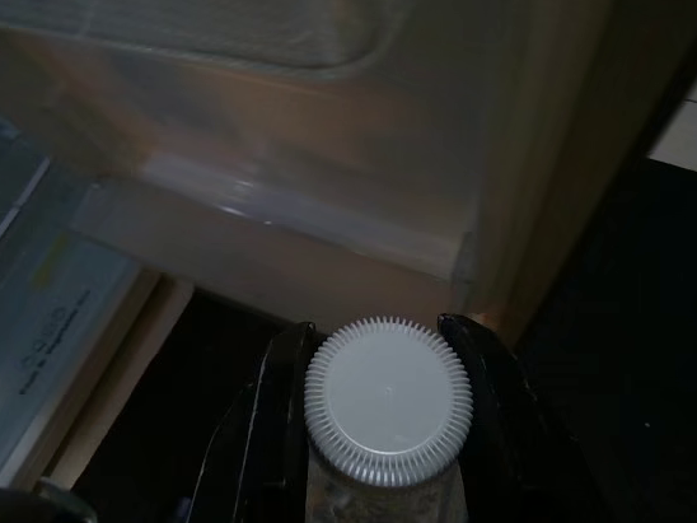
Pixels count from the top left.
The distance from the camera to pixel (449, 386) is 0.083 m.
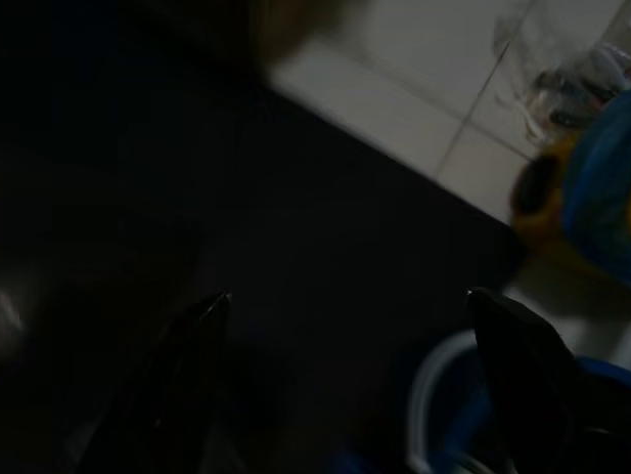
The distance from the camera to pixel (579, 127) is 0.691 m.
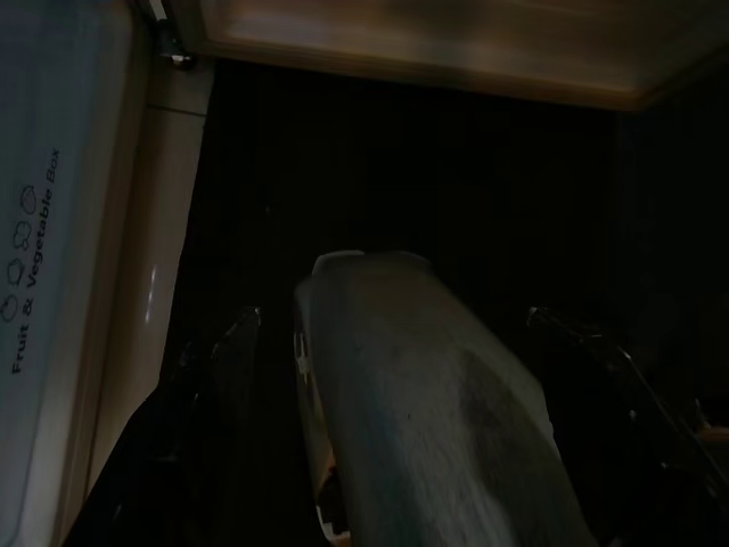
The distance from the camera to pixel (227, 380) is 0.088 m.
